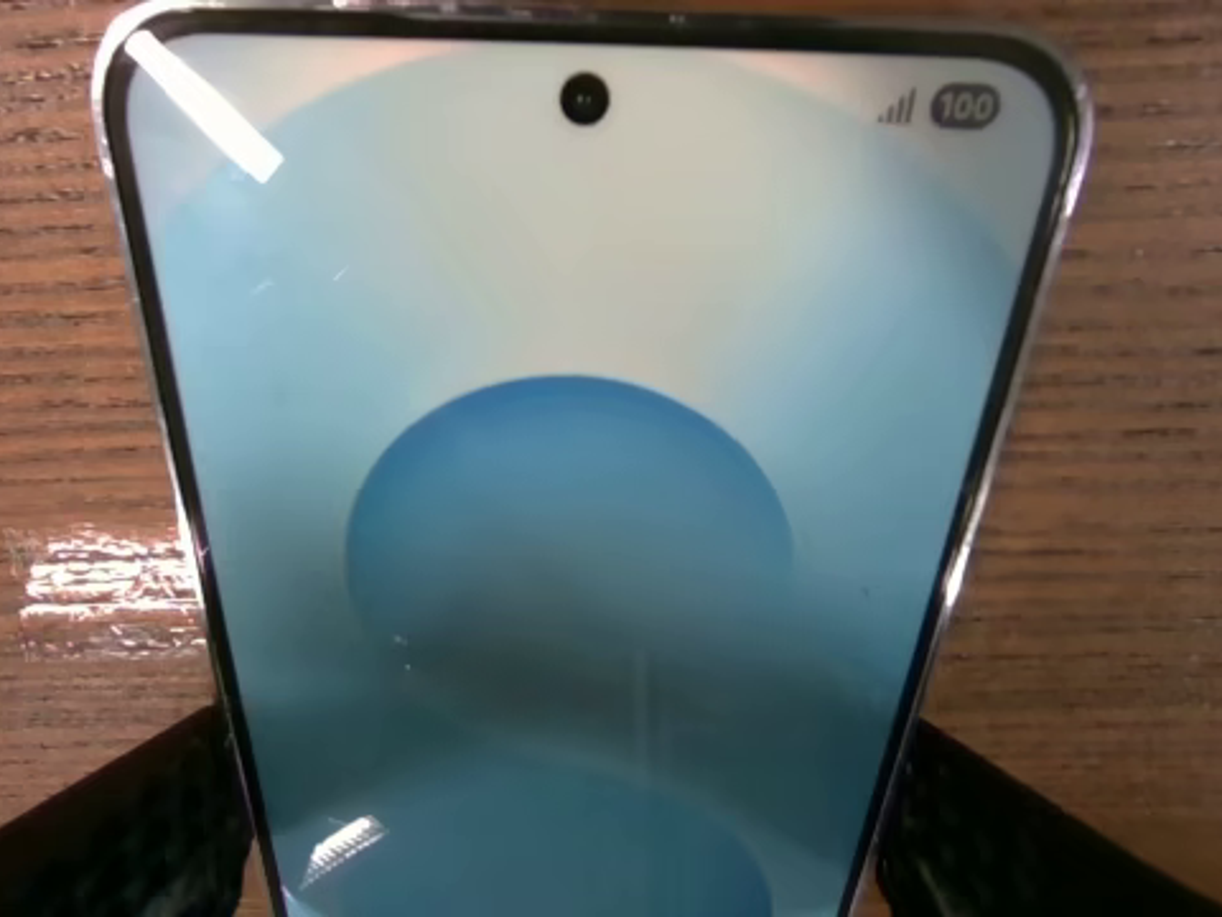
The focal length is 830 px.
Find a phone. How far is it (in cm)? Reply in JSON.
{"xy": [591, 268], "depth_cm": 6.2}
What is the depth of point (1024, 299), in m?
0.063
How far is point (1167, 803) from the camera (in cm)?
10.2
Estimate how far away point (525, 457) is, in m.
0.069
